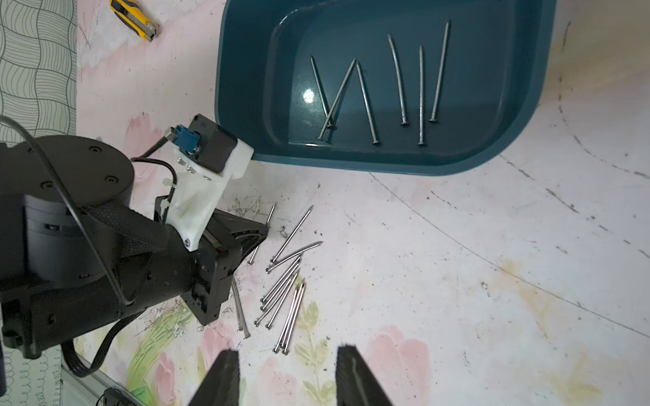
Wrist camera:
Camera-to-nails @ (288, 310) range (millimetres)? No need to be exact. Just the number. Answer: 323
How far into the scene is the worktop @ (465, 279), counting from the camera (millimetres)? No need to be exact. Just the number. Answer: 248
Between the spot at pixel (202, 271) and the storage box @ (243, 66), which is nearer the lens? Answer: spot at pixel (202, 271)
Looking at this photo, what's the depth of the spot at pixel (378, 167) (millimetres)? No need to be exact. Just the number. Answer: 206
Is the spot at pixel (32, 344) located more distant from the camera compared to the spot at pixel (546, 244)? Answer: Nope.
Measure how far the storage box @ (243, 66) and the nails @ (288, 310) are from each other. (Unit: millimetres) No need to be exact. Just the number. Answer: 240
